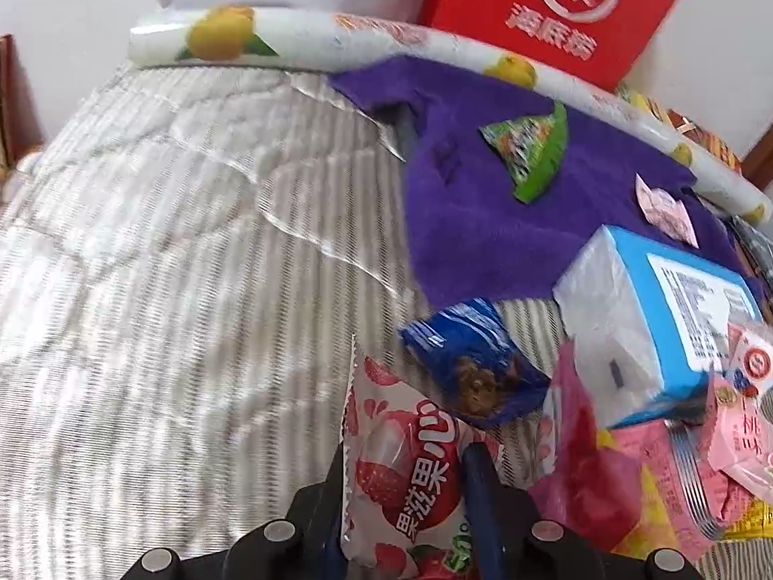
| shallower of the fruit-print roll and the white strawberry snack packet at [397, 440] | white strawberry snack packet |
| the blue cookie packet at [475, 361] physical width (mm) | 41 |
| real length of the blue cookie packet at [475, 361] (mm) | 58 |
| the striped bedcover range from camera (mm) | 150 |
